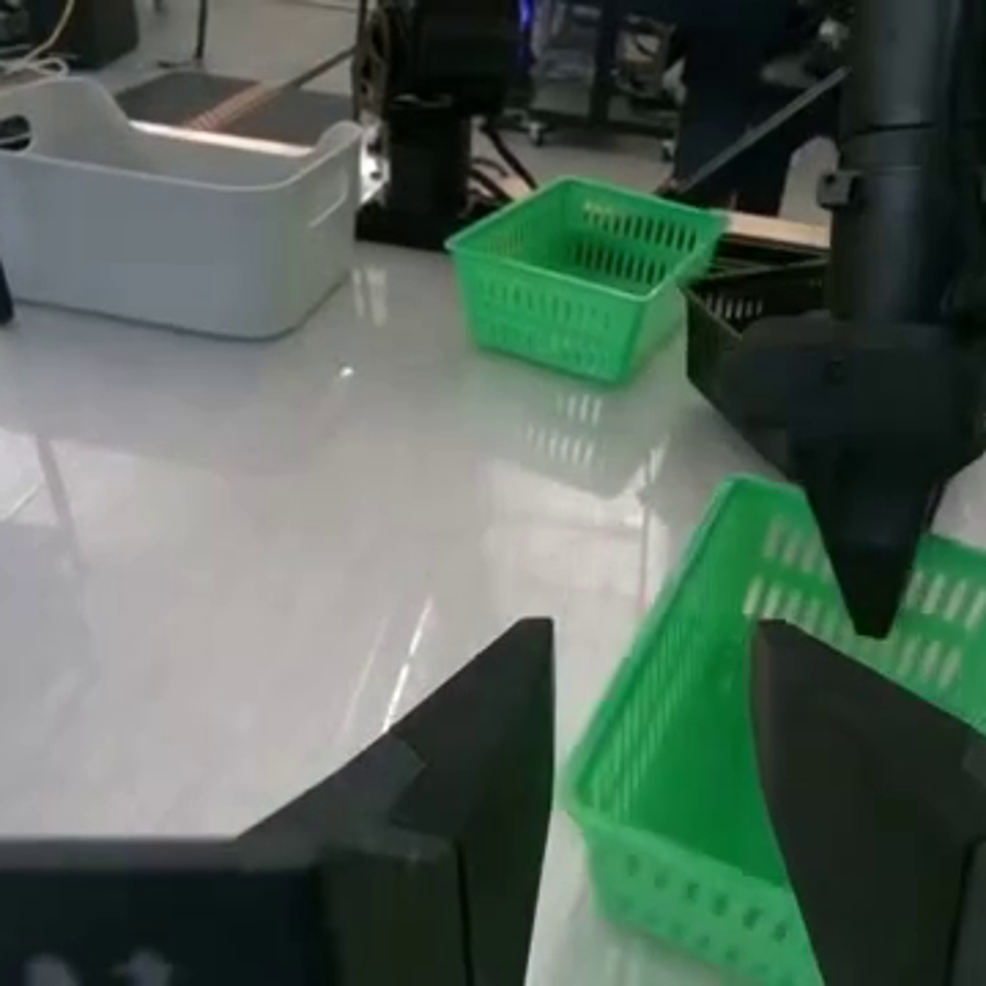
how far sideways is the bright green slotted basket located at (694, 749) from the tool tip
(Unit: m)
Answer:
0.027m to the right.
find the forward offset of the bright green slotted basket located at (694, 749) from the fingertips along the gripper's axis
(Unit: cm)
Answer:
Around 14.1cm.
